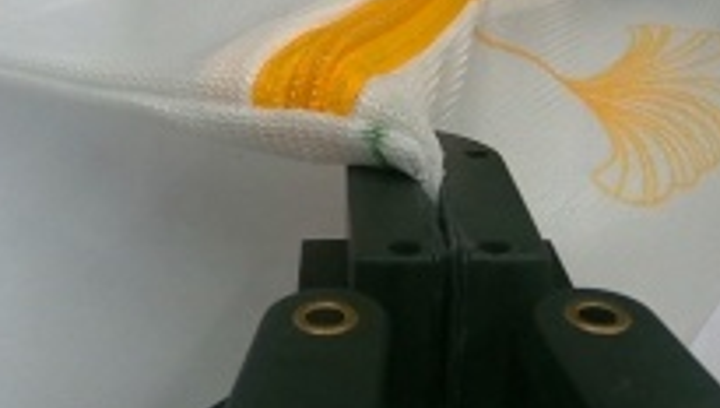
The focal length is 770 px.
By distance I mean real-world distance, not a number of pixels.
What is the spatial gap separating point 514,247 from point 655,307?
69 millimetres

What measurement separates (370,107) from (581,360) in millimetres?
51

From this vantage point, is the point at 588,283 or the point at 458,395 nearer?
the point at 458,395

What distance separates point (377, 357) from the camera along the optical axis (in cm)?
7.1

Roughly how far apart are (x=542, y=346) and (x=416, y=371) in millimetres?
17

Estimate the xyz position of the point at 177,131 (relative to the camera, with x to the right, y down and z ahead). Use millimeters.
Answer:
(-35, -14, 148)

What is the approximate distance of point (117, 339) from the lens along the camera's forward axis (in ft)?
0.416

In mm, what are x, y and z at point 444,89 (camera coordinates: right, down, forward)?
(16, -22, 148)

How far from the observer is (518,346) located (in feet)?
0.264

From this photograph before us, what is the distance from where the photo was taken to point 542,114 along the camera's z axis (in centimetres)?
16.4

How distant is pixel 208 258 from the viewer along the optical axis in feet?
0.452

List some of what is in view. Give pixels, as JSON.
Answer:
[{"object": "bunched zipper", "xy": [370, 47]}]

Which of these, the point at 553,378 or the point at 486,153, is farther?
the point at 486,153

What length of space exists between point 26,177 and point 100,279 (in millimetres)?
26

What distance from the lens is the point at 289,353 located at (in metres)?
0.072

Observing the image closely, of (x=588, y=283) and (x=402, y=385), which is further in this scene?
(x=588, y=283)

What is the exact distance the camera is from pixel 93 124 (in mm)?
148

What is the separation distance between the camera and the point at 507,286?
0.273 feet
